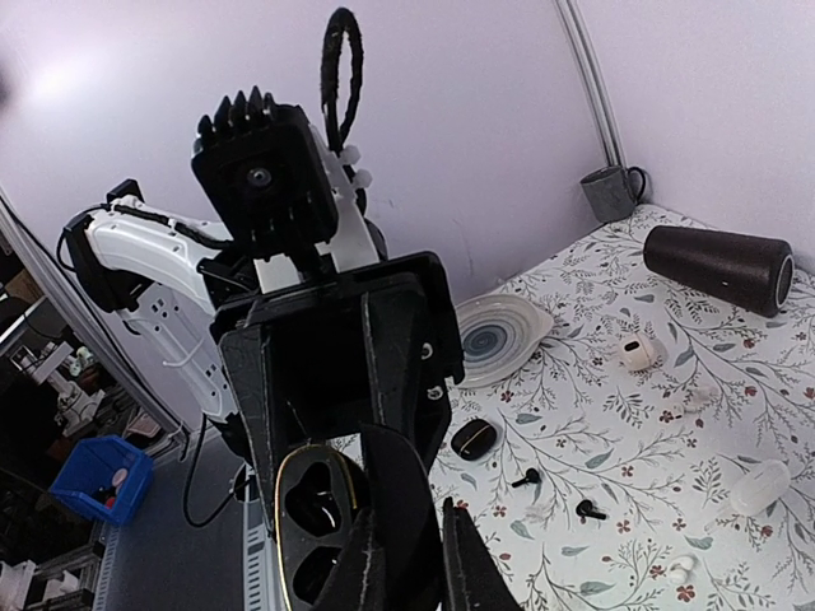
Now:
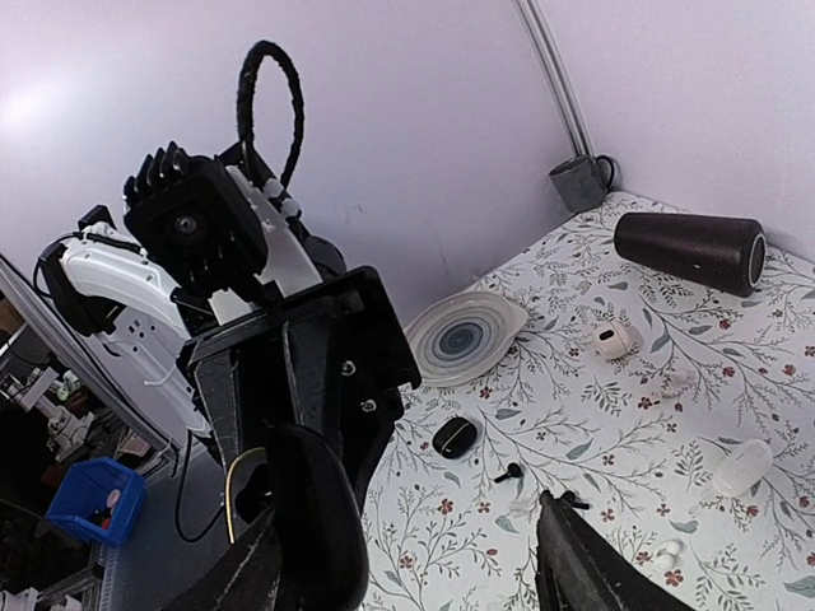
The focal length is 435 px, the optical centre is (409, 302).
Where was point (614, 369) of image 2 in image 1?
[637, 381]
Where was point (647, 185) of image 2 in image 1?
[677, 199]
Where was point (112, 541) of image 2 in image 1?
[115, 520]
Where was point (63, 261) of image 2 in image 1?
[88, 232]
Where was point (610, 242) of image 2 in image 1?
[639, 254]
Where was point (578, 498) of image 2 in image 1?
[595, 507]
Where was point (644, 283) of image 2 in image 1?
[671, 297]
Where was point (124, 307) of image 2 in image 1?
[149, 283]
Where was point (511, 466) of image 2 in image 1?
[529, 471]
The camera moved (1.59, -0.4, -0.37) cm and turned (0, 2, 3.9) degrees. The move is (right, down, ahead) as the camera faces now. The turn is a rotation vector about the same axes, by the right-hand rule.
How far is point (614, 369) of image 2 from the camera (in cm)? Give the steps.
Same point in image 1: (637, 381)
Lens distortion: too large to triangulate
Depth ~ 47.6 cm
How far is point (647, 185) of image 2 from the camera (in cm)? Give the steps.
Same point in image 1: (677, 199)
Lens distortion: too large to triangulate
Depth ~ 67.9 cm
